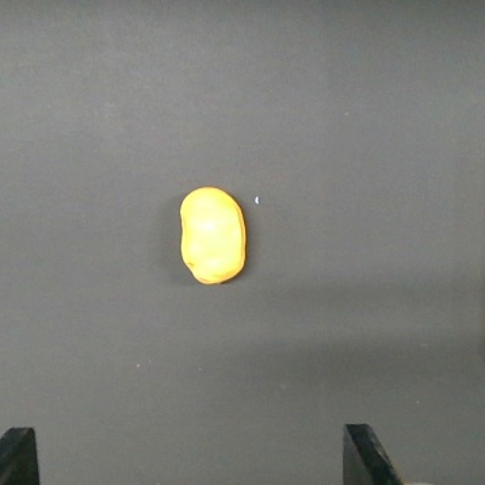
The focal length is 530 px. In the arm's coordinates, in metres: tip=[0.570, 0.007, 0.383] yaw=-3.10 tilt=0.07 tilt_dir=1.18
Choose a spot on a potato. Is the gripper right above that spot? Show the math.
Potato: pixel (214, 236)
Spot straight below the gripper: (225, 271)
Offset right in the picture ≈ -0.009 m
Offset up in the picture ≈ 0.034 m
Picture right, in the arm's axes = (cos(yaw), sin(yaw)) = (cos(-3.10), sin(-3.10)) = (-0.999, -0.042)
Picture up, in the arm's axes = (-sin(yaw), cos(yaw)) = (0.042, -0.999)
Move = offset right · picture right + offset up · picture up = -0.009 · (-0.999, -0.042) + 0.034 · (0.042, -0.999) = (0.010, -0.034) m
New position = tip + move = (0.570, 0.007) + (0.010, -0.034) = (0.580, -0.027) m
Distance to move = √(0.010² + (-0.034)²) = 0.035 m
Lined up (within 0.02 m)? 0.035 ≥ 0.02, so no
